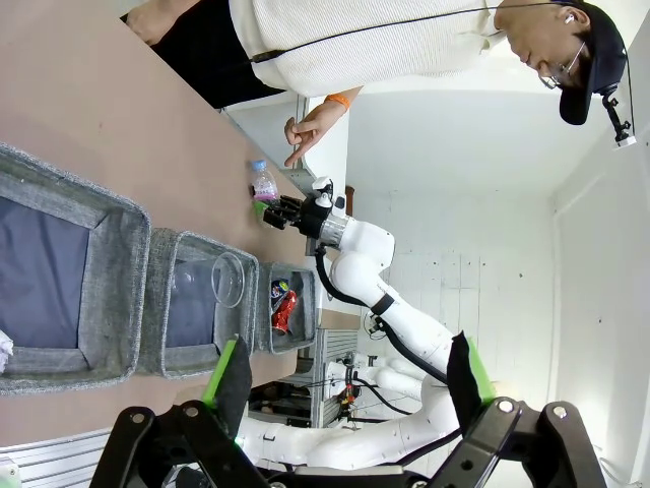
The distance from the camera to the point at (x=622, y=314) exceeds that to the point at (x=21, y=245) by 1.55 m.
Of the point at (x=112, y=243) and the point at (x=605, y=229), the lower depth value goes to the point at (x=112, y=243).
The point at (x=21, y=245) lies at a distance from the point at (x=622, y=314) of about 2.80 m.
The distance from the point at (x=421, y=162) to the point at (x=578, y=135) is 1.34 m.
Looking through the camera, the point at (x=247, y=314) is about 0.74 m away.
For the point at (x=421, y=162) versus the point at (x=578, y=135), closer to the camera is the point at (x=578, y=135).
A straight line from the point at (x=605, y=229) to the point at (x=247, y=314) would be 2.63 m long.
